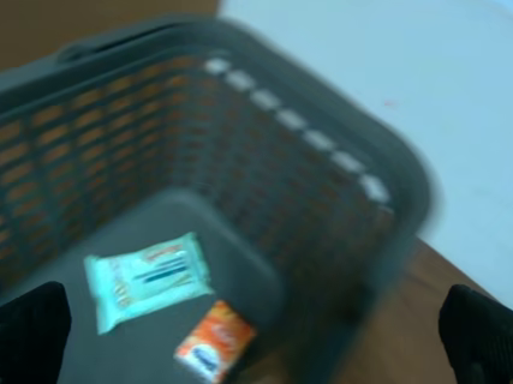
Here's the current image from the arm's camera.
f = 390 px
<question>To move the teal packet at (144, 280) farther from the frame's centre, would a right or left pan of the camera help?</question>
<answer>right</answer>
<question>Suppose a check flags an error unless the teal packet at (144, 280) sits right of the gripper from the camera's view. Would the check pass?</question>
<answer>no</answer>
